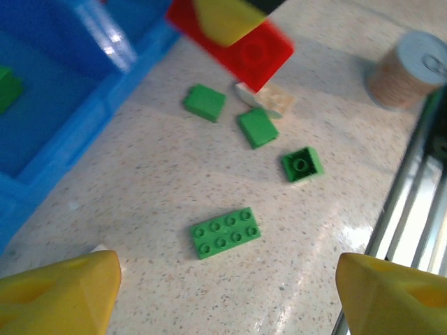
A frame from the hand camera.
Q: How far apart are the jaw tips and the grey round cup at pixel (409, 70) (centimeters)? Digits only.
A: 33.1
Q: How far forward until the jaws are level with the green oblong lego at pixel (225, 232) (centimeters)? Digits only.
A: 13.6
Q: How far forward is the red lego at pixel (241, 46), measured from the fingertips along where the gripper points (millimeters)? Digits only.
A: 89
